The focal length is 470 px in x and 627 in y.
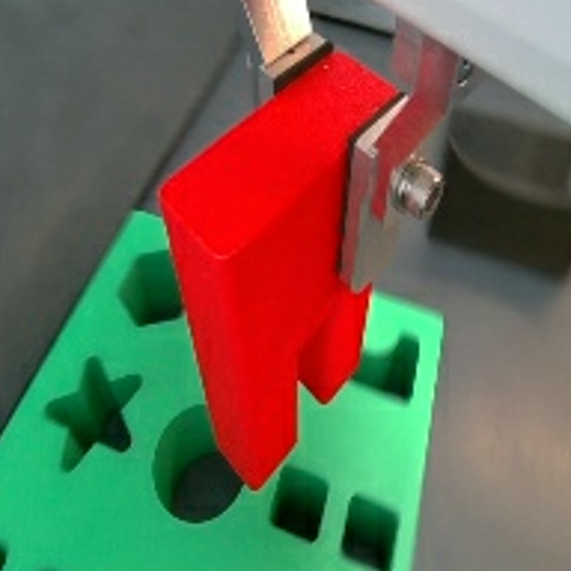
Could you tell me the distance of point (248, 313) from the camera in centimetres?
11.3

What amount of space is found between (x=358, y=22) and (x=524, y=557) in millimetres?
477

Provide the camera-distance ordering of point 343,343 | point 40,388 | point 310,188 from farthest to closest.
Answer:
1. point 40,388
2. point 343,343
3. point 310,188

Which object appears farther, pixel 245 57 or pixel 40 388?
pixel 245 57

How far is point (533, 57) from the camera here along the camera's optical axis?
2.60 inches

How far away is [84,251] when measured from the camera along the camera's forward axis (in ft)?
1.288

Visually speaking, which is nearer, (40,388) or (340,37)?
(40,388)

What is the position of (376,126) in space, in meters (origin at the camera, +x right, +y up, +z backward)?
(0.022, 0.029, -0.114)

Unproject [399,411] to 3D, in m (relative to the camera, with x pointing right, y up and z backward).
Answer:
(0.067, -0.055, -0.267)

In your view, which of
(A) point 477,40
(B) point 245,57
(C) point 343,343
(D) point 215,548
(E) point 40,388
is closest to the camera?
(A) point 477,40

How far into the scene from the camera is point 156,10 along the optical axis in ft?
1.796

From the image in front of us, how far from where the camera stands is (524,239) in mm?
368

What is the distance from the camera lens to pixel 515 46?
0.067 m

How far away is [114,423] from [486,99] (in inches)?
17.23

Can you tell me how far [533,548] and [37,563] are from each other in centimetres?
28.1

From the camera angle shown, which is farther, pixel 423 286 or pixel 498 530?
pixel 423 286

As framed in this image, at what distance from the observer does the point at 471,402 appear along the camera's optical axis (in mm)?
324

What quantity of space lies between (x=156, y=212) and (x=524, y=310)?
0.314 metres

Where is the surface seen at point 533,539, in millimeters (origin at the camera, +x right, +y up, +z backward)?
(154, -118, -277)

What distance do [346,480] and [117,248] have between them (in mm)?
197

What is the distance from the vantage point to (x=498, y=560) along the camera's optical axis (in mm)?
272

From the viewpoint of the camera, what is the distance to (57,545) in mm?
231

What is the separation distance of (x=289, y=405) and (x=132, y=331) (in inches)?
6.75
